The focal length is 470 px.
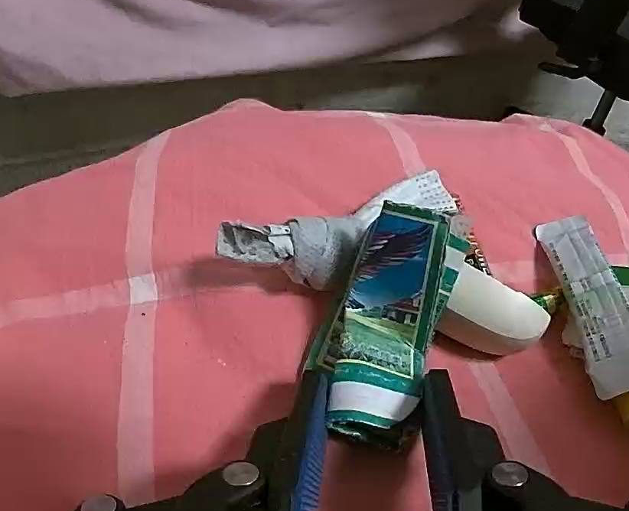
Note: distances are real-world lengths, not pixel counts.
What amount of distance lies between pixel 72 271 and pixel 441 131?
0.555ft

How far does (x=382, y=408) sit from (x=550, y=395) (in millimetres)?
63

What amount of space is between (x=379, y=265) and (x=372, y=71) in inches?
37.77

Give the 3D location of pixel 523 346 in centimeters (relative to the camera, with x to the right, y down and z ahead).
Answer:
(6.5, 2.9, 13.5)

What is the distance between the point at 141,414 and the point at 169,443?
12 mm

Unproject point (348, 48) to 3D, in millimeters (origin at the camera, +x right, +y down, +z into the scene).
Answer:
(59, -407, 861)

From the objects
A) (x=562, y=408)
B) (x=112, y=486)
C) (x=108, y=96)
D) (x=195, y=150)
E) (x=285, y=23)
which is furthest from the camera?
(x=108, y=96)

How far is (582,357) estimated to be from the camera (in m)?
0.140

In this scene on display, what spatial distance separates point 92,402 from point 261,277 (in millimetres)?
66

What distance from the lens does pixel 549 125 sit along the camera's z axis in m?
0.243

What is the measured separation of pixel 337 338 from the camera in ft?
0.408

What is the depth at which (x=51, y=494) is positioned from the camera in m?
0.097

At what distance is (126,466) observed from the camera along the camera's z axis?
0.104m

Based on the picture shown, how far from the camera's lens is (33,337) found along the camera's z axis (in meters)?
0.131

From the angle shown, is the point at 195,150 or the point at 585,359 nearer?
the point at 585,359

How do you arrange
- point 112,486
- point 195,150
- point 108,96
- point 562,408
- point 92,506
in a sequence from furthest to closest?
point 108,96
point 195,150
point 562,408
point 112,486
point 92,506

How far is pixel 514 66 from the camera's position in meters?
1.031

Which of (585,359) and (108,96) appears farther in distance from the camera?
(108,96)

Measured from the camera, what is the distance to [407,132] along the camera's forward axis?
0.661 feet

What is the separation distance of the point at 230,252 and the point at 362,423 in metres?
0.057

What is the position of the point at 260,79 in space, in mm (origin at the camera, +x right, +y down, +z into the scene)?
(-121, -374, 952)

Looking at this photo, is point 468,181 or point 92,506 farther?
point 468,181

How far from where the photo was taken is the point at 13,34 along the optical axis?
0.623 m
